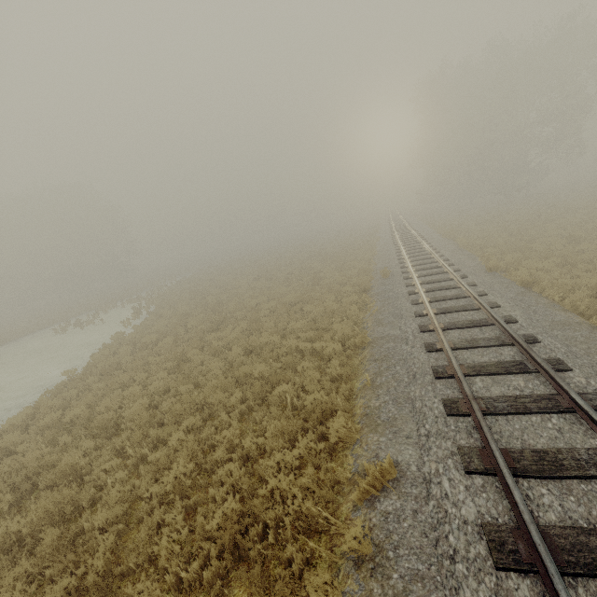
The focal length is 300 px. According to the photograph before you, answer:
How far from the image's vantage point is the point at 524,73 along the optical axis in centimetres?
3334

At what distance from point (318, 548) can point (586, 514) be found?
3.30m

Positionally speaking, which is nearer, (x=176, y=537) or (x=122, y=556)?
(x=176, y=537)

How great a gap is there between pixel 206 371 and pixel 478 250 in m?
16.9

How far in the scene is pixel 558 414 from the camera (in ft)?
16.3

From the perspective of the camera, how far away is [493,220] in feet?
84.6

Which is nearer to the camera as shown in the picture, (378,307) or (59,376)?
(378,307)

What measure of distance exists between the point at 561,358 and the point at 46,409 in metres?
14.9

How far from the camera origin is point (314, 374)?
8.26 metres

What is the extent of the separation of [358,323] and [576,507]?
8.42 m

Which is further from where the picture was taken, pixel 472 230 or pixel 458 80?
pixel 458 80

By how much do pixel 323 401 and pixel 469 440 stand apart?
327cm

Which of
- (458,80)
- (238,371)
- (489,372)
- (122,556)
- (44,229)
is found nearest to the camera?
(122,556)

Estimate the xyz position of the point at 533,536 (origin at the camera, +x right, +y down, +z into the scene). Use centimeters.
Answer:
(256, 260, 325)

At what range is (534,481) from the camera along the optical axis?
403cm

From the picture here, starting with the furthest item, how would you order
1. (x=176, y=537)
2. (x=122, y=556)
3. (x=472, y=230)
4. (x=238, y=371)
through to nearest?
(x=472, y=230), (x=238, y=371), (x=122, y=556), (x=176, y=537)

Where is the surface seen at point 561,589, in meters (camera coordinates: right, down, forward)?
(2.47, 2.74, 2.81)

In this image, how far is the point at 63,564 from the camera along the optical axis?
4660 mm
